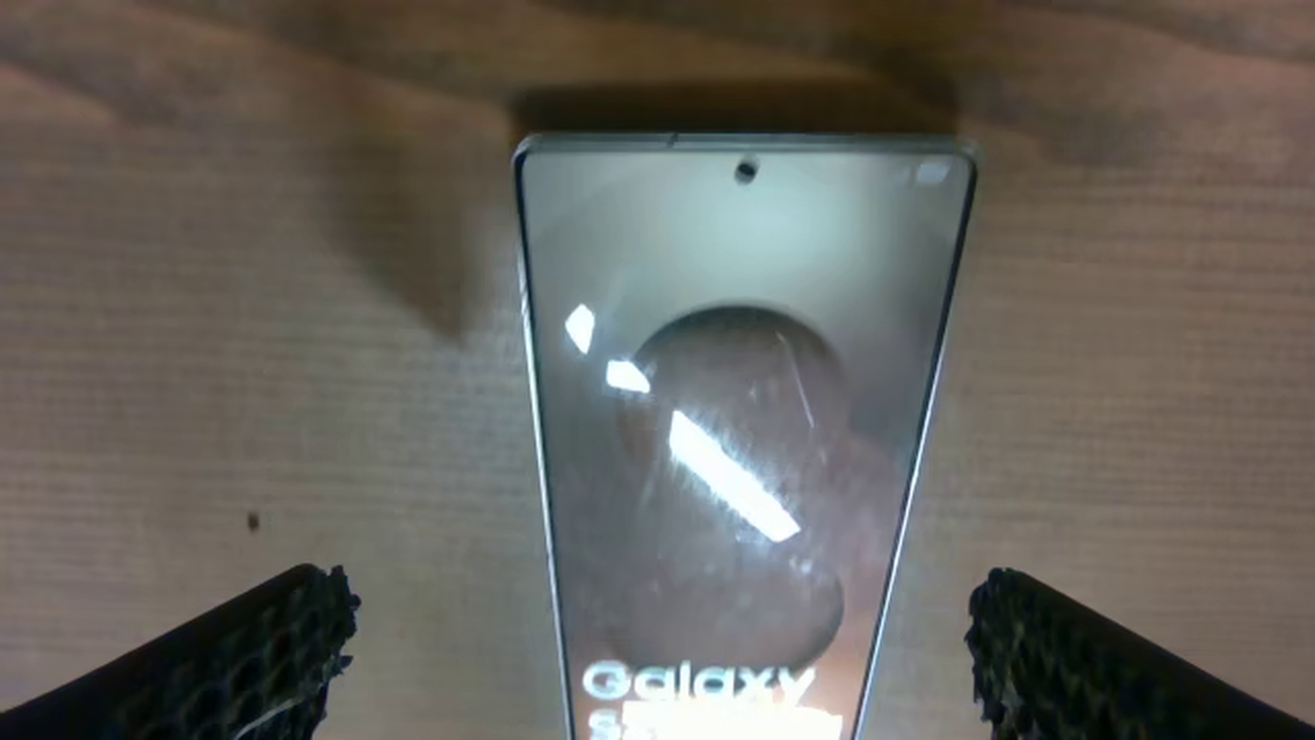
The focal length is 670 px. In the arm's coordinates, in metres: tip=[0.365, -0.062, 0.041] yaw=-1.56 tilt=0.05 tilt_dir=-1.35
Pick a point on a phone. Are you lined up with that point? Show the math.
Phone: at (742, 257)
Spot straight below the gripper: (647, 445)
Error right in the picture ≈ 0.016 m
Error up in the picture ≈ 0.039 m
Picture right, in the arm's axes = (cos(yaw), sin(yaw)) = (cos(-1.56), sin(-1.56)) = (0.011, -1.000)
Picture up, in the arm's axes = (-sin(yaw), cos(yaw)) = (1.000, 0.011)
Move = error right × picture right + error up × picture up = 0.016 × (0.011, -1.000) + 0.039 × (1.000, 0.011) = (0.039, -0.016) m
Target = tip + move = (0.365, -0.062) + (0.039, -0.016) = (0.404, -0.078) m
Length of the move = √(0.039² + (-0.016)²) = 0.042 m
Lined up (within 0.02 m)? 0.042 ≥ 0.02, so no
